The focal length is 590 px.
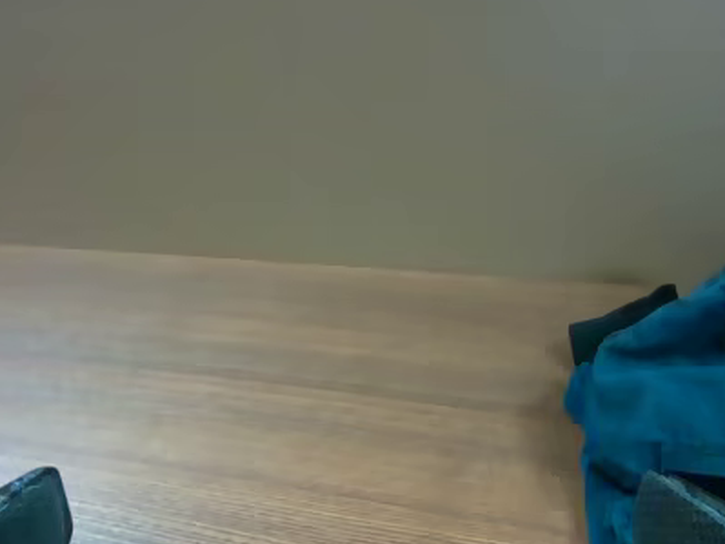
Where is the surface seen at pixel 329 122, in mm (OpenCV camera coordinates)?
(-32, -147, 585)

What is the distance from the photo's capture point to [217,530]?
32.3cm

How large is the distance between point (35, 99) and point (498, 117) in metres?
0.501

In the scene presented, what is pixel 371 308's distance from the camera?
559 mm

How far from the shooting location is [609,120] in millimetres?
525

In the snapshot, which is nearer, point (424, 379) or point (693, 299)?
point (693, 299)

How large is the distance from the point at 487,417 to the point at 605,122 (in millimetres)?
294

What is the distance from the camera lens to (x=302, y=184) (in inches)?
24.52

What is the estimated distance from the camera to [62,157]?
0.677 meters

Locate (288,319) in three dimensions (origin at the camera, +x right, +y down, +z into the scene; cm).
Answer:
(-6.9, 4.4, 54.6)

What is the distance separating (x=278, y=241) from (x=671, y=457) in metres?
0.465

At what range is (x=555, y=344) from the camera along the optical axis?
490 mm

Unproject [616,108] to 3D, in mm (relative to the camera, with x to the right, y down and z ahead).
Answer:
(224, -144, 519)

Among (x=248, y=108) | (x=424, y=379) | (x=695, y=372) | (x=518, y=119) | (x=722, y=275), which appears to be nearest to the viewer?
(x=695, y=372)

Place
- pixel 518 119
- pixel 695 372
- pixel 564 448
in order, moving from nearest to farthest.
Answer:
pixel 695 372 < pixel 564 448 < pixel 518 119

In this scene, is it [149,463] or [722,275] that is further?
[149,463]

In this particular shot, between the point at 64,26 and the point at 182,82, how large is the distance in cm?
13.6

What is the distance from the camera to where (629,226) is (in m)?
0.564

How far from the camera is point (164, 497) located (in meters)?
0.347

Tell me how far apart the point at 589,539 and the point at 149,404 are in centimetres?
30.6

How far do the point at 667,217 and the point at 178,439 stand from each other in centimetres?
47.0

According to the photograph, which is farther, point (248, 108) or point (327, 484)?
point (248, 108)

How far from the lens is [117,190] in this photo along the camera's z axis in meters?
0.679
